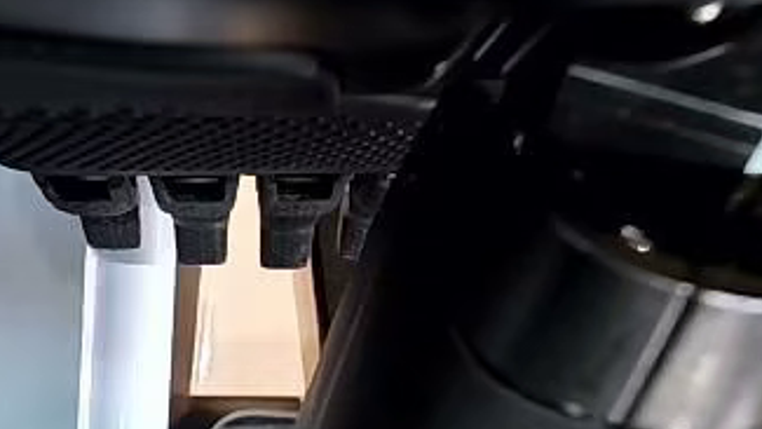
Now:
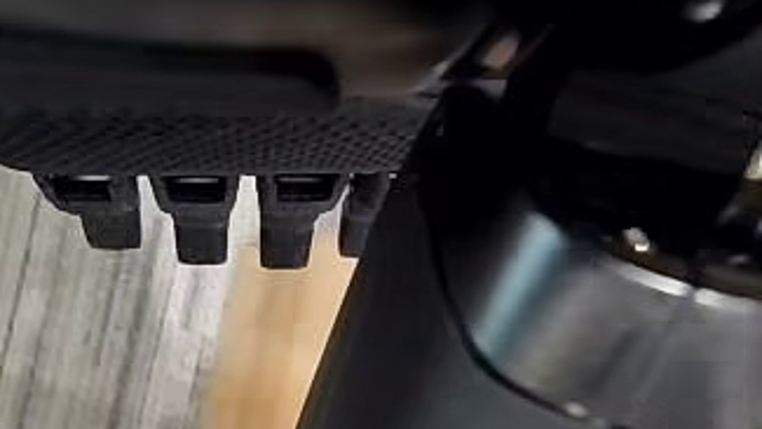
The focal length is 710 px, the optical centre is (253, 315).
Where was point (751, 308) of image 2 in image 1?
on the gripper
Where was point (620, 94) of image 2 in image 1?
on the gripper
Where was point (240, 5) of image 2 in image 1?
on the gripper
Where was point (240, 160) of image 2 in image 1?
on the gripper
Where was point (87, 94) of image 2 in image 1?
on the gripper
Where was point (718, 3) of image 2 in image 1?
on the gripper
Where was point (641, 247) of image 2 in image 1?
on the gripper
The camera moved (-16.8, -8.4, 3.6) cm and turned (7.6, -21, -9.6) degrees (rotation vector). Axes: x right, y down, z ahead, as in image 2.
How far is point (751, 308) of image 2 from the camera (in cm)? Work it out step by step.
In image 1: it moves with the camera, so can't triangulate
Depth by eye ≈ 5.2 cm
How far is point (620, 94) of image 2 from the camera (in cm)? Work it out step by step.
In image 1: it moves with the camera, so can't triangulate
Depth by eye ≈ 5.5 cm
